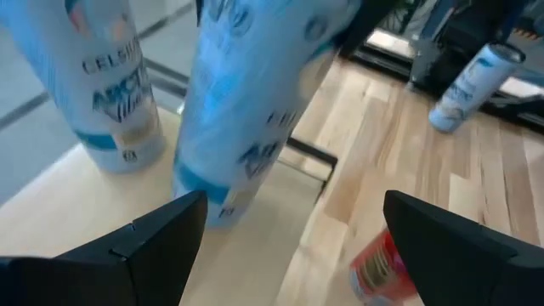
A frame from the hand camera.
<question>If the image were mirrored left-to-right, which side would the red can at (382, 284) be on relative to the tall silver printed beverage can at (263, 59), right or left?</question>
<answer>left</answer>
<question>In a Cartesian frame with y pointing up over the image, would subtracting the y of the tall silver printed beverage can at (263, 59) from the y of the red can at (382, 284) give a negative or positive number?</question>
<answer>negative</answer>
<question>If the red can at (382, 284) were in the middle of the frame, which direction, right or left, would the camera turn to put the tall silver printed beverage can at (263, 59) there instead?</question>
<answer>left</answer>
<question>Would an on-camera flash light the red can at (382, 284) more strongly than the tall silver printed beverage can at (263, 59)?</question>
<answer>no</answer>
<question>Pulled directly away from the camera, would the red can at (382, 284) lead the way ahead of the tall silver printed beverage can at (263, 59)?</question>
<answer>yes</answer>
